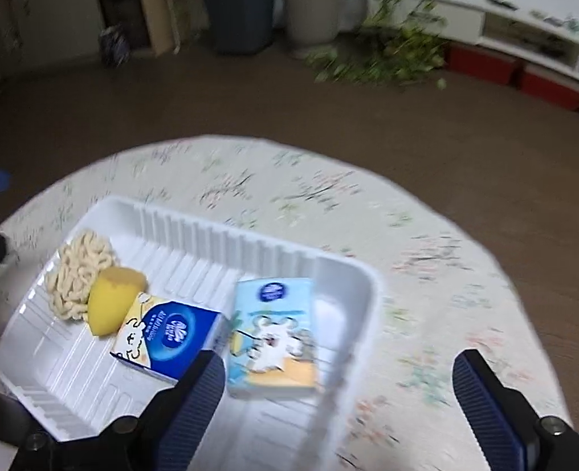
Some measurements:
In camera coordinates, point column 568, row 76 has a depth of one hundred thirteen centimetres.
As for point column 222, row 37 and point column 384, row 131, the farther away is point column 222, row 37.
As far as I can tell, point column 235, row 394 is twenty centimetres from the camera.
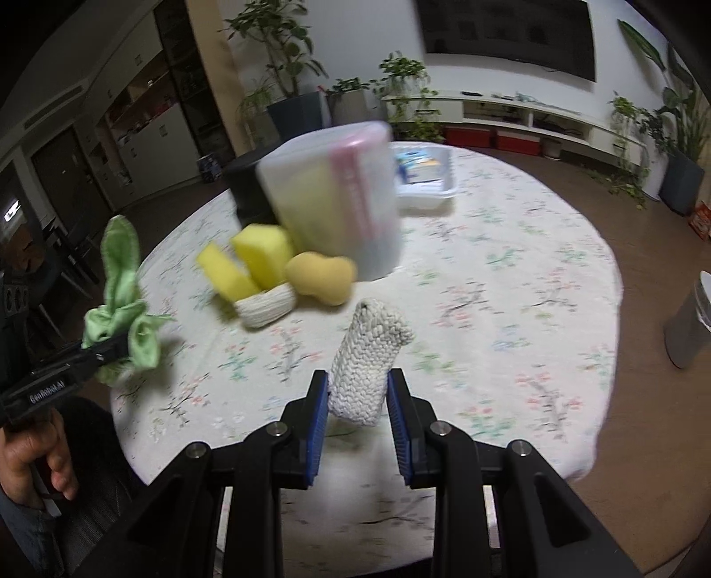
In camera coordinates, point column 347, row 451 has a depth of fifteen centimetres.
As for point column 481, row 144 and point column 393, row 302, the farther away is point column 481, row 144.
As far as I can tell, point column 541, row 175 is one hundred twenty-three centimetres from the camera.
